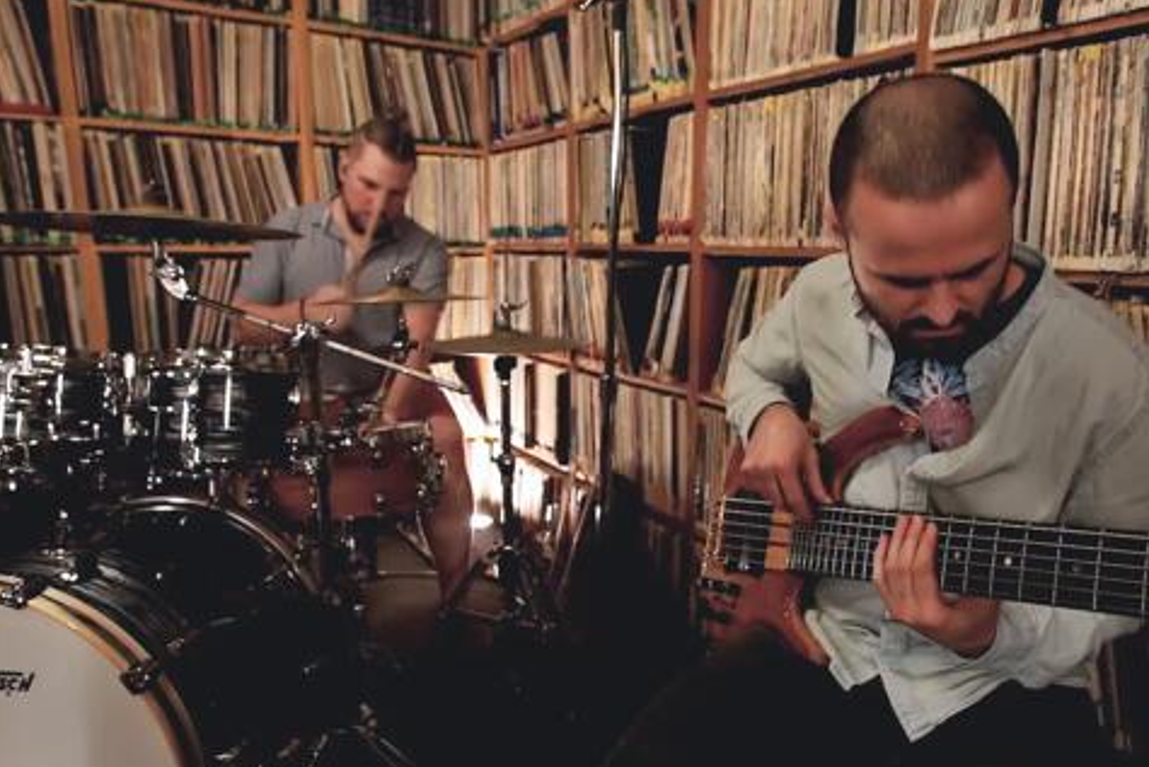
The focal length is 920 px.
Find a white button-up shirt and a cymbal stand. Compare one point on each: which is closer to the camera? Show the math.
White button-up shirt: pixel (1012, 465), depth ≈ 100.9 cm
Cymbal stand: pixel (511, 533), depth ≈ 184.6 cm
Compare the depths: 100.9 < 184.6
Closer: white button-up shirt
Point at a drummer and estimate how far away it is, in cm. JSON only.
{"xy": [366, 267], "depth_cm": 223.3}
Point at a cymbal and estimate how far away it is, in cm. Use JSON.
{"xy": [139, 226], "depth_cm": 143.7}
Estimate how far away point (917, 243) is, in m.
0.911
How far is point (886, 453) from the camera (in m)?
1.074
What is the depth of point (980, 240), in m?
0.903
